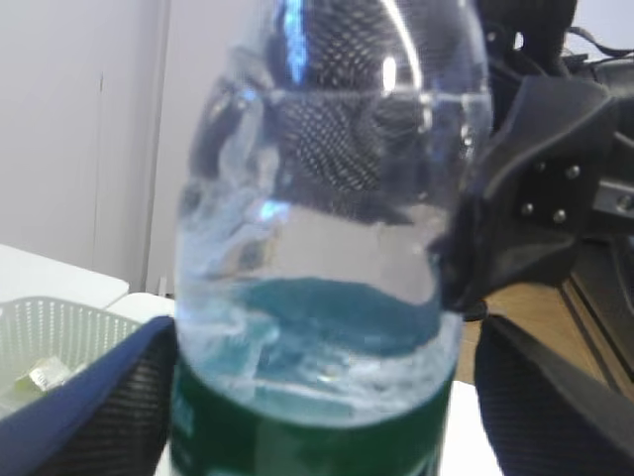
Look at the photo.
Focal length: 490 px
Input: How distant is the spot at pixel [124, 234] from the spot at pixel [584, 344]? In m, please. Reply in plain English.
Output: I get 1.97 meters.
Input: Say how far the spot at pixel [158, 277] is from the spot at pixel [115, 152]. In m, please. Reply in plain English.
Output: Approximately 0.63 meters.
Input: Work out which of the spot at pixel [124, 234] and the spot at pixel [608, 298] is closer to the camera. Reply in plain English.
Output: The spot at pixel [124, 234], I think.
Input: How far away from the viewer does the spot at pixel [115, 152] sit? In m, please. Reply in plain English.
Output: Maybe 1.67 meters.
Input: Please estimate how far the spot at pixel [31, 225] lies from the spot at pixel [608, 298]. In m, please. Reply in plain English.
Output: I'd say 2.50 meters.
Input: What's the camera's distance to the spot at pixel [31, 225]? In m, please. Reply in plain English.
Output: I'd estimate 1.39 meters.
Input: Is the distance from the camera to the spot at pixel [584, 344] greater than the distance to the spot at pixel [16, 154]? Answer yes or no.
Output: Yes.
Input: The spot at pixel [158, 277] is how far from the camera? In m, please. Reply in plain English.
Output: 2.08 meters from the camera.
